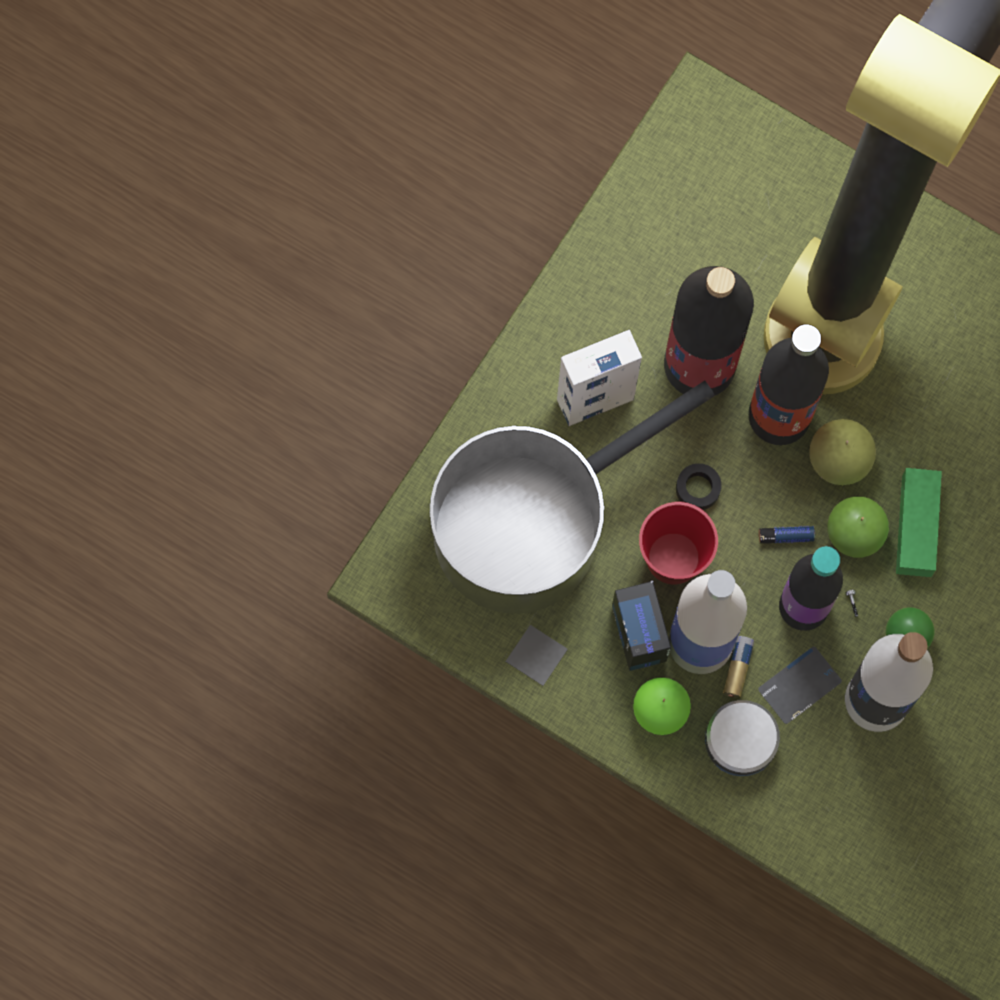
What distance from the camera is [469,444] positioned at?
141.53 inches

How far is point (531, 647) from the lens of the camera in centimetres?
364.4

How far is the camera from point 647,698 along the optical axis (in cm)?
357.5

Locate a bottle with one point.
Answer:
(811, 589)

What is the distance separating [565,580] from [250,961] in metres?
0.914

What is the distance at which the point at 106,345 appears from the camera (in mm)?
4395

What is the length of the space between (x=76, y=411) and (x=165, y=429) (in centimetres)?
12.9

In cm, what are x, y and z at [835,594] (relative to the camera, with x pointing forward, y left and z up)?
(351.9, -38.2, -10.7)

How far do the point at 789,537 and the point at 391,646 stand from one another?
80.9 centimetres

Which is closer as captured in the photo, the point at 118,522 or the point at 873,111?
the point at 873,111

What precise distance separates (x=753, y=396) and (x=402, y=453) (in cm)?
82.9

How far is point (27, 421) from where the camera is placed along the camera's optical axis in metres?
4.365

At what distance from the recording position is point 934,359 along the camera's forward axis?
374.4 centimetres

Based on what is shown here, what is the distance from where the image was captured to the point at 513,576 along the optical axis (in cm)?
366.4

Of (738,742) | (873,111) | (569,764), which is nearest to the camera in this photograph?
(873,111)

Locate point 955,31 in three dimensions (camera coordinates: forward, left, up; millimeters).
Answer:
(3128, -461, 474)

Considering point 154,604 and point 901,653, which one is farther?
point 154,604

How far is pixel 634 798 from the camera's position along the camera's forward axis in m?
4.238
